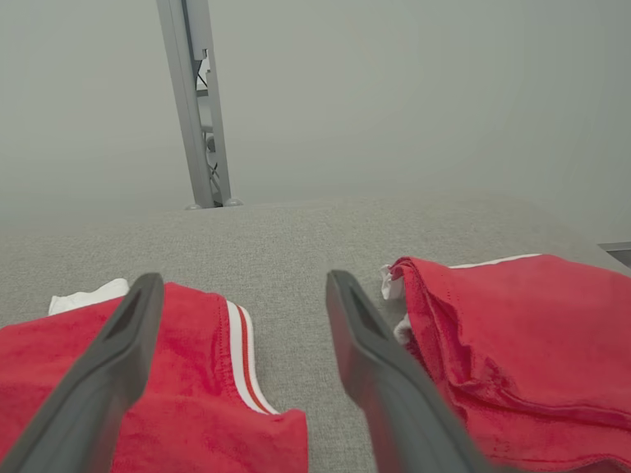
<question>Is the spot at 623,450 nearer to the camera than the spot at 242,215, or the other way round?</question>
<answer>The spot at 623,450.</answer>
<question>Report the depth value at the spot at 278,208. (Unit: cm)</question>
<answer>45.4 cm.</answer>
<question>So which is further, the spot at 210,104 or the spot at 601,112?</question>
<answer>The spot at 601,112.</answer>
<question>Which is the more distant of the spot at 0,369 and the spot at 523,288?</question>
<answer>The spot at 523,288.</answer>
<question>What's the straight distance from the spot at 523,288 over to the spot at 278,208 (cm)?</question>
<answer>26.7 cm.</answer>
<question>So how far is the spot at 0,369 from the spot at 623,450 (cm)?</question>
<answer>26.4 cm.</answer>
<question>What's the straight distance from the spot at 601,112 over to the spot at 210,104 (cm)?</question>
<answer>66.4 cm.</answer>
